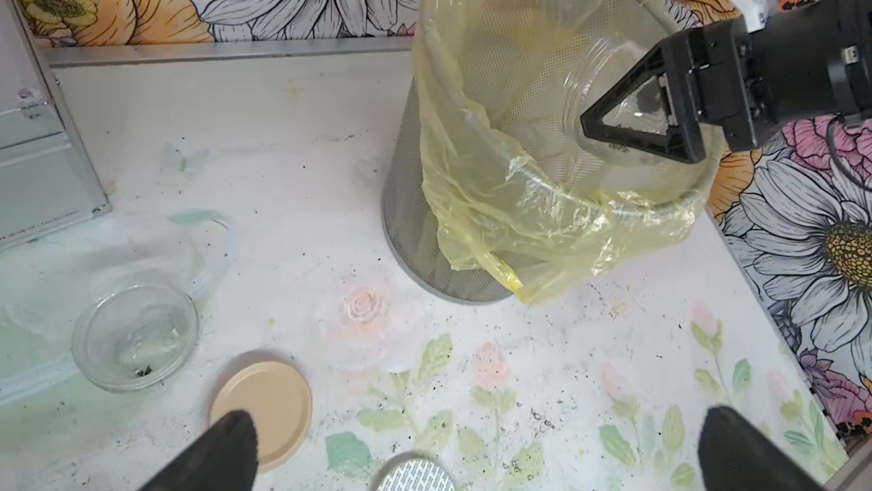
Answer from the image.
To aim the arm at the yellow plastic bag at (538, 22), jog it 2.1 in to the right and 0.4 in up.
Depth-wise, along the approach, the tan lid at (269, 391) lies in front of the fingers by 8.5 in.
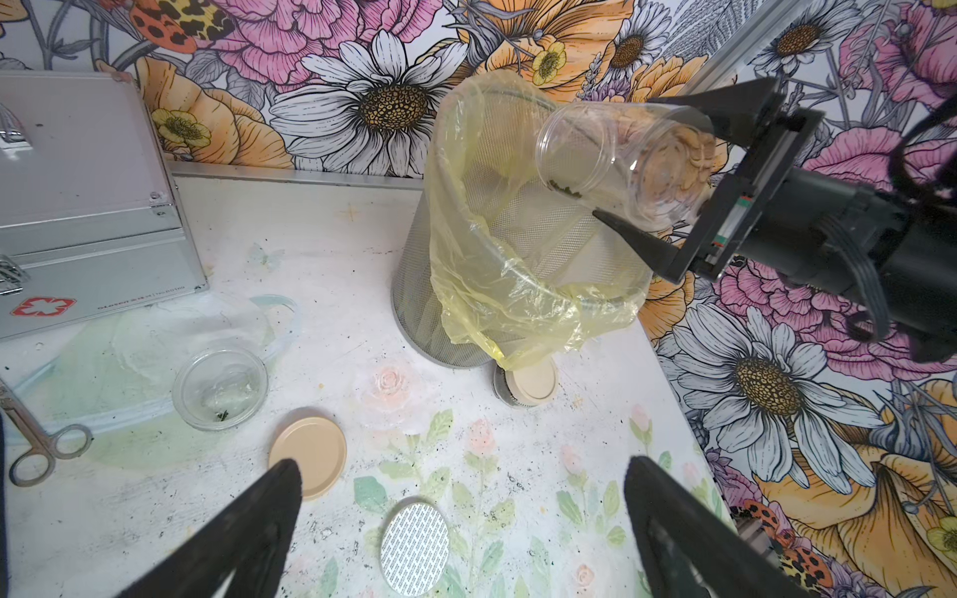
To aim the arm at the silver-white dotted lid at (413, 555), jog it 2.4 in to the left and 13.2 in down.
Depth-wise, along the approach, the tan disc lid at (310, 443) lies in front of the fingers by 8.1 in.
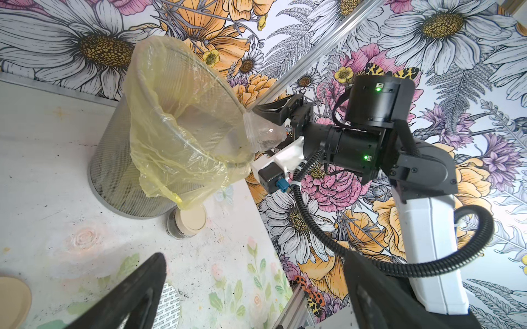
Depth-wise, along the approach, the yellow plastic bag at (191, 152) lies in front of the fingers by 6.4 in.
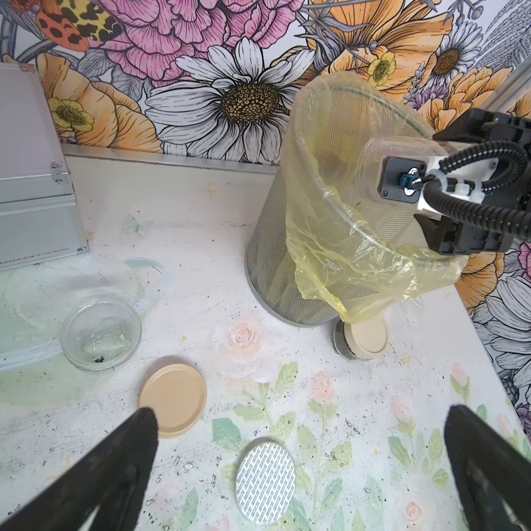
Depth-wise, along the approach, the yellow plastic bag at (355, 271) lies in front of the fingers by 7.4 in.
